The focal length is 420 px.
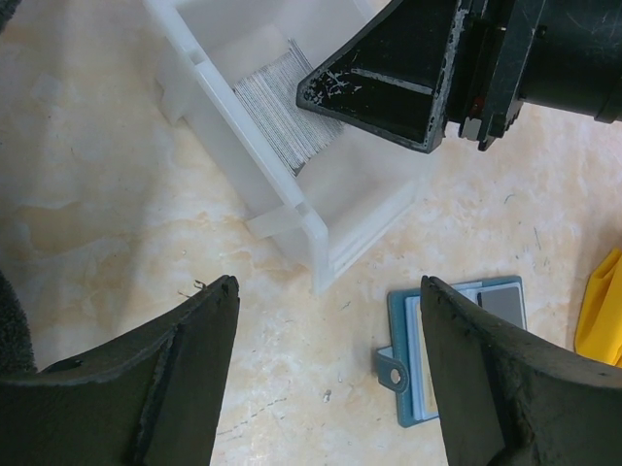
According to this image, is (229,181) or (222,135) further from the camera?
(229,181)

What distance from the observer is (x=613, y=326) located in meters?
0.395

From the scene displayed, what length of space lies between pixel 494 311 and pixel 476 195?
10.6 cm

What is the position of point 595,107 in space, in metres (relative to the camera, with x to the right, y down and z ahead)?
(0.115, -0.051, 0.164)

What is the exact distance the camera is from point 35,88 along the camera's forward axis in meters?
0.239

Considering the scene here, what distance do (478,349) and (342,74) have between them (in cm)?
13.9

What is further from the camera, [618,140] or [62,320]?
[618,140]

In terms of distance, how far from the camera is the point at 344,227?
0.281 m

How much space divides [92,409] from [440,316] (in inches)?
3.68

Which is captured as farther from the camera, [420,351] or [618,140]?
[618,140]

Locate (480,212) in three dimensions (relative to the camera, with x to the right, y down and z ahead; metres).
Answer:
(0.158, -0.019, 0.384)

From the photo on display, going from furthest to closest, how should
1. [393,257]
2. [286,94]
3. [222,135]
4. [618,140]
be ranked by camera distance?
[618,140]
[393,257]
[222,135]
[286,94]

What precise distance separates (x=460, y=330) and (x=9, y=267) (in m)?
0.230

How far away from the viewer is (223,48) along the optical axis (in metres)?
0.290

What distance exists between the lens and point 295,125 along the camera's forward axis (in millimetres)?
224

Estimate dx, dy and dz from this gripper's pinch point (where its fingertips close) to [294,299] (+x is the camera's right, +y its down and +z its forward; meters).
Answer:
(-0.017, 0.027, 0.143)

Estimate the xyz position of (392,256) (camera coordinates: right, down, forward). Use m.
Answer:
(0.065, 0.019, 0.334)

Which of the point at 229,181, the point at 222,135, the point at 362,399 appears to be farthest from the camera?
the point at 362,399

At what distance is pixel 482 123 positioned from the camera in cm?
16.8

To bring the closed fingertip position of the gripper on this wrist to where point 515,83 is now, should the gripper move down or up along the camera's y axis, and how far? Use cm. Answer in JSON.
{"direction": "up", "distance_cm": 7.7}

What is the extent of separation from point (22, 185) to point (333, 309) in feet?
0.670

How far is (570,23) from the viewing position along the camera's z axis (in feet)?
0.493

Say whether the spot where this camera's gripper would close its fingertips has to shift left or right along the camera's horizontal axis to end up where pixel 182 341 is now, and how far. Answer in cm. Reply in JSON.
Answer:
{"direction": "left", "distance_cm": 3.5}

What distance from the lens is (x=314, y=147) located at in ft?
0.752

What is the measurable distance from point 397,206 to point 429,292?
154mm

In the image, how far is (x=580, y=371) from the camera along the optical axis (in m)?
0.067

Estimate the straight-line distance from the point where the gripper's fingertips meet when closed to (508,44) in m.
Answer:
0.113
